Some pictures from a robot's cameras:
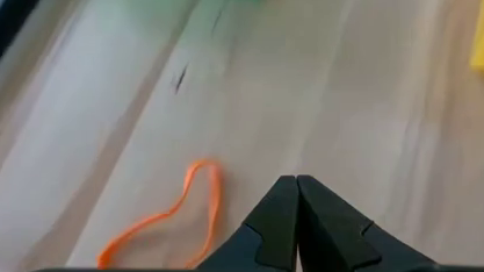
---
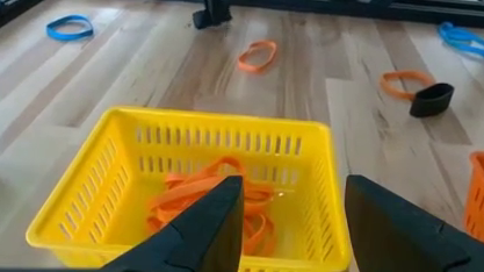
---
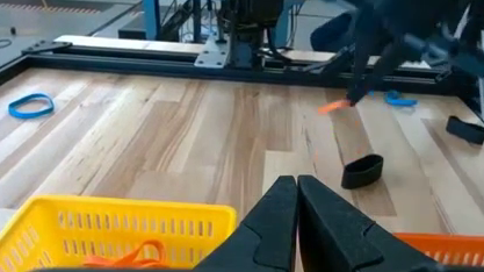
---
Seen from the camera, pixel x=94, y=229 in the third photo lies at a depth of 29.0 centimeters.
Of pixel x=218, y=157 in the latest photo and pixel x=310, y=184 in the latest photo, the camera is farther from pixel x=218, y=157 in the latest photo.
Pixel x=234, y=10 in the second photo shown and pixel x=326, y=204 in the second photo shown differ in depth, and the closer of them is pixel x=326, y=204 in the second photo shown.
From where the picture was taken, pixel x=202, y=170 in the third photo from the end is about 19.3 centimeters away.
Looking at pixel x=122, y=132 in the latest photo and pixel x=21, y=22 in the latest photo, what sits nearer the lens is pixel x=122, y=132 in the latest photo.
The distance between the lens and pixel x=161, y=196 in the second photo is 22.8 centimeters.
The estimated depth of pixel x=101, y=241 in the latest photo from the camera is 29.3 centimeters.
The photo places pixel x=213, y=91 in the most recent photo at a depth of 59.2 centimeters.
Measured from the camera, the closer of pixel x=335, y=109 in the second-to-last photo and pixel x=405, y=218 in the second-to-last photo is pixel x=405, y=218 in the second-to-last photo.
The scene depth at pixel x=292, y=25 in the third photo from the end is 21.4 centimeters.
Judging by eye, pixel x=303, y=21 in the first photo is 21.4 centimeters from the camera.
